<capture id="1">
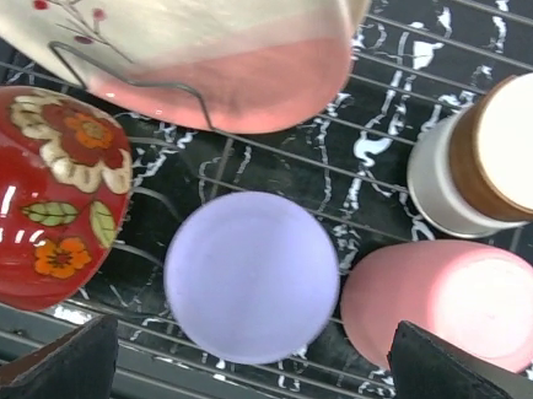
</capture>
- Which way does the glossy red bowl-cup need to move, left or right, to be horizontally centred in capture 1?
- right
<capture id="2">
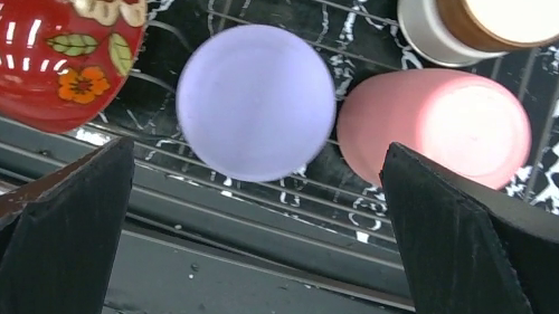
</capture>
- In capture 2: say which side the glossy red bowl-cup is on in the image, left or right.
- left
